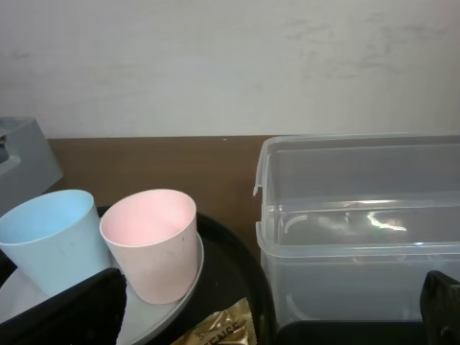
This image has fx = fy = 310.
(1) Sideways and up-down adjustment to point the claw at the plate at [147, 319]?
Solution: Move 11.0 centimeters left and 16.0 centimeters down.
(2) would 9 centimeters of forward travel leave the gripper short of the pink cup
Return a boolean.
Solution: True
(3) Let me know the depth of the plate.
Solution: The depth is 27.2 centimeters.
(4) How far does the pink cup sit to either side of the jaws?
Solution: 11.6 centimeters left, more or less.
